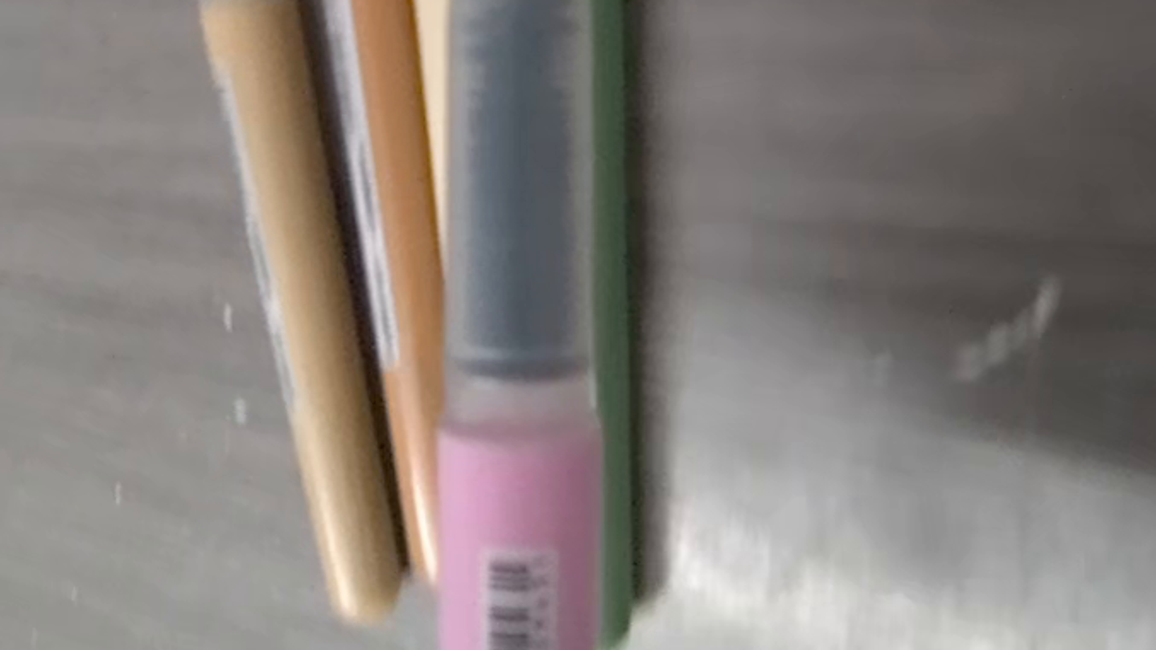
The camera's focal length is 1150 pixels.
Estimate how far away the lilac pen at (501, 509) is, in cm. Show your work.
Physical size ≈ 1.1 cm
Edge pixels: (441, 509), (600, 509)
Apparent size = 600 − 441 = 159 px
Depth = focal length × physical size / apparent size = 1150 × 1.1 / 159 = 8.0 cm
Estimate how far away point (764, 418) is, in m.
0.123
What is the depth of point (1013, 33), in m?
0.099
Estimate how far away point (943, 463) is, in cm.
11.3
